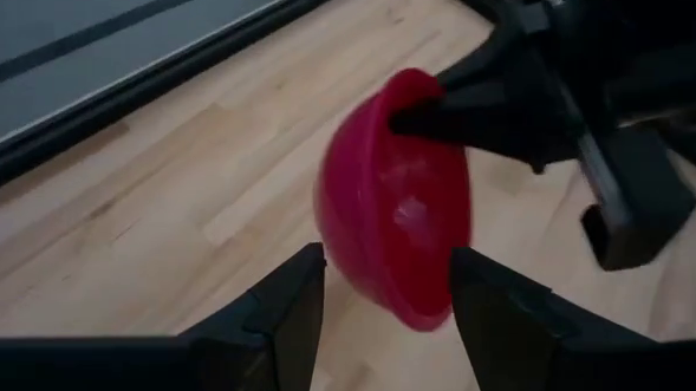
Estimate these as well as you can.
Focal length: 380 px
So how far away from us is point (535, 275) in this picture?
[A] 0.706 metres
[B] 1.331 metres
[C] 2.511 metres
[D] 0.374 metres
D

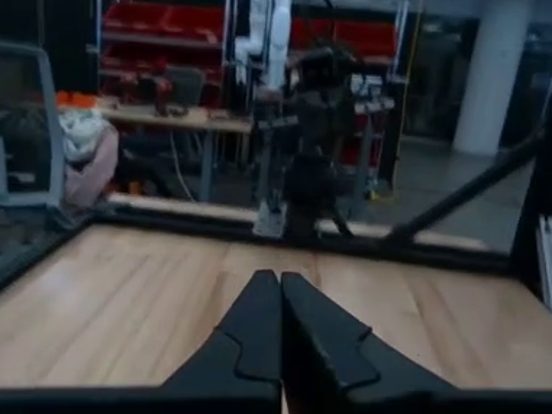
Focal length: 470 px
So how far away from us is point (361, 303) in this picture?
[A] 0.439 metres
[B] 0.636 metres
B

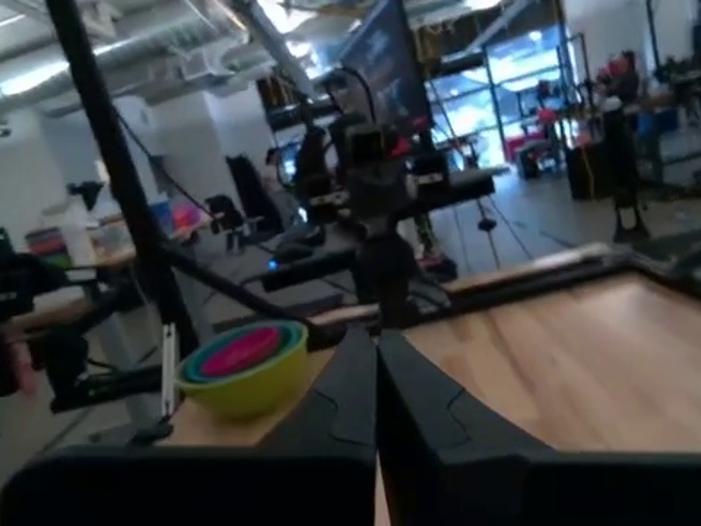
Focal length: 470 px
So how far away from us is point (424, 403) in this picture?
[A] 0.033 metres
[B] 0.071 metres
B

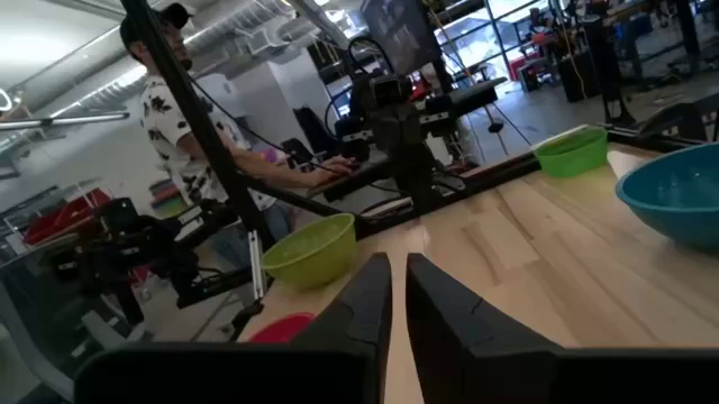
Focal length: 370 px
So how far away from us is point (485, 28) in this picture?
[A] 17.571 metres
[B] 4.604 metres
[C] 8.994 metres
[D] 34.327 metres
B

